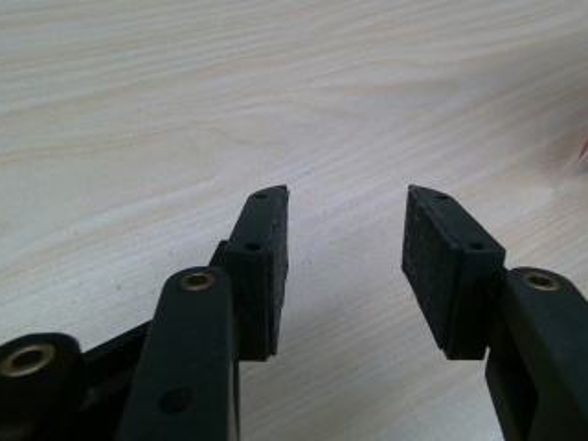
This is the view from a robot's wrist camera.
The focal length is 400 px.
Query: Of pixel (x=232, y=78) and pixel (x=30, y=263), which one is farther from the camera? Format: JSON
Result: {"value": "pixel (x=232, y=78)"}
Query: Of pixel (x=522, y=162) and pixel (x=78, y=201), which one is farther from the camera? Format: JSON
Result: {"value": "pixel (x=522, y=162)"}
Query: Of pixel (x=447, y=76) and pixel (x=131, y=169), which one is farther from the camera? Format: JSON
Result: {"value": "pixel (x=447, y=76)"}
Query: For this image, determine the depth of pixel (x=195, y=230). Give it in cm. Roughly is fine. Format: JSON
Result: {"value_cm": 14}
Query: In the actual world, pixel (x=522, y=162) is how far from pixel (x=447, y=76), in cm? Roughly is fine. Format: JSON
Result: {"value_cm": 6}
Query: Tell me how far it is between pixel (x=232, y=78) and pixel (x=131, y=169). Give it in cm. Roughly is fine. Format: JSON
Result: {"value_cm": 6}
